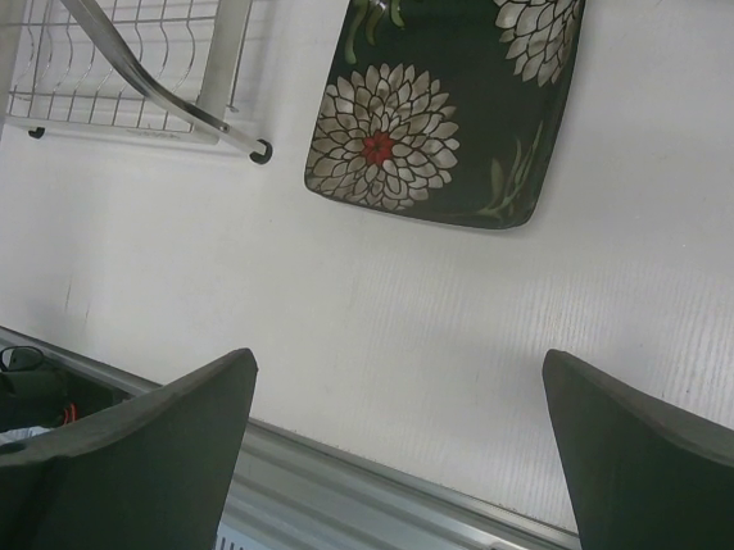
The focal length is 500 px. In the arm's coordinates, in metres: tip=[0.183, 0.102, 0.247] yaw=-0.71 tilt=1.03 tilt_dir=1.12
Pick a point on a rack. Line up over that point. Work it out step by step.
Rack: at (131, 60)
Where the gripper would land: (528, 354)
Offset right in the image ~ -0.237 m
Offset up in the image ~ 0.201 m
Image right, in the arm's axes = (cos(yaw), sin(yaw)) = (cos(-0.71), sin(-0.71)) = (0.758, -0.652)
Image up, in the arm's axes = (-sin(yaw), cos(yaw)) = (0.652, 0.758)
Move = offset right * image right + offset up * image up = -0.237 * (0.758, -0.652) + 0.201 * (0.652, 0.758) = (-0.049, 0.307) m
Goal = tip + move = (0.183, 0.102) + (-0.049, 0.307) = (0.134, 0.409) m
Distance to move = sqrt((-0.049)**2 + 0.307**2) = 0.311 m
Lined up before the move (within 0.02 m)? 0.311 >= 0.02, so no
